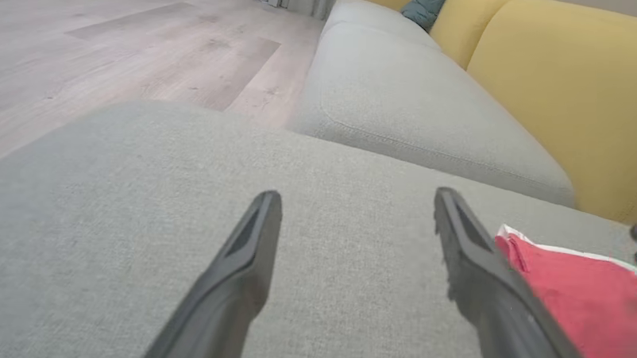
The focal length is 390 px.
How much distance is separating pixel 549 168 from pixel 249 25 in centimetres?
225.9

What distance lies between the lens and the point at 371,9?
2175 mm

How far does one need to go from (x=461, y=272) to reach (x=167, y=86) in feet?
4.81

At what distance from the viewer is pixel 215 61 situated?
1756 millimetres

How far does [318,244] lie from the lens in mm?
306

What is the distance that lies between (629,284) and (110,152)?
1.429 ft

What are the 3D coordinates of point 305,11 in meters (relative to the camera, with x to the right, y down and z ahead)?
(-0.119, -1.558, 3.578)

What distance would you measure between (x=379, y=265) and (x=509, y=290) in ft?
0.77

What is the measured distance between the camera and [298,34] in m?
2.71

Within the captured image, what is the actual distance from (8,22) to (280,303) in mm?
1814

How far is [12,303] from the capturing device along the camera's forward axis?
0.719 feet

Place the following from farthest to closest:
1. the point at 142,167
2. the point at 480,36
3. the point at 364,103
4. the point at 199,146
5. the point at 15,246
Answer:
1. the point at 480,36
2. the point at 364,103
3. the point at 199,146
4. the point at 142,167
5. the point at 15,246

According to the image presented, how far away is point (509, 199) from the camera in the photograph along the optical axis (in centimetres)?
47.1

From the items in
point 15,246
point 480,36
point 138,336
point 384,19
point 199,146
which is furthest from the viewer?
point 384,19

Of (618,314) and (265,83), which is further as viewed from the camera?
(265,83)

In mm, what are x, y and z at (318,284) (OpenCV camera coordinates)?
(0, 73, 272)

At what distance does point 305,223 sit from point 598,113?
2.520ft

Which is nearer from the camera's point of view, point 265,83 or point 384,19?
point 265,83

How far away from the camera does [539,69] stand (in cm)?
103.5

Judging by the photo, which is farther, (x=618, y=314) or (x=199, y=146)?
(x=199, y=146)

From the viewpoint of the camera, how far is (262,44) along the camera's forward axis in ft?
7.25

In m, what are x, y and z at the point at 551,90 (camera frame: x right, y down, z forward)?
(0.609, -0.233, 0.952)

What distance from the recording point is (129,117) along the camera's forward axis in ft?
1.42
